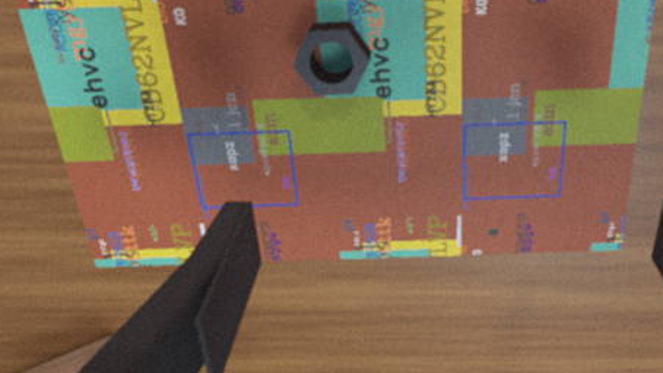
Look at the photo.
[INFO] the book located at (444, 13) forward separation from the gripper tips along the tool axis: 5 centimetres
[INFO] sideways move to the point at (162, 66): 9 centimetres left
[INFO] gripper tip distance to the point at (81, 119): 13 centimetres
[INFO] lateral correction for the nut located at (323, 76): 4 centimetres left
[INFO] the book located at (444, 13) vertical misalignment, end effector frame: 4 centimetres up
